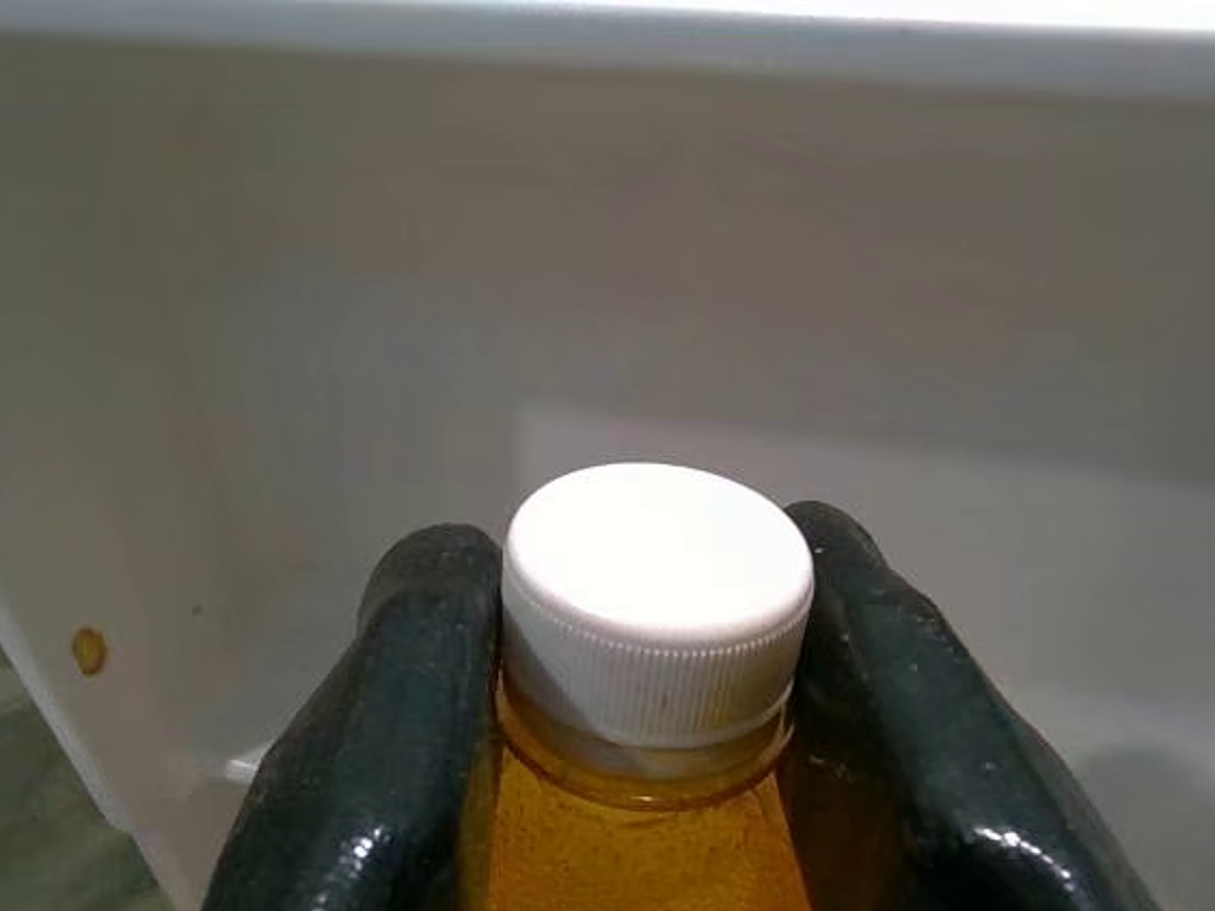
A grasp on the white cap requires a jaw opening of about 0.025 m.
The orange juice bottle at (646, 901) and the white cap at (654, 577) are 0.031 m apart.
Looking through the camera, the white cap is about 0.072 m away.
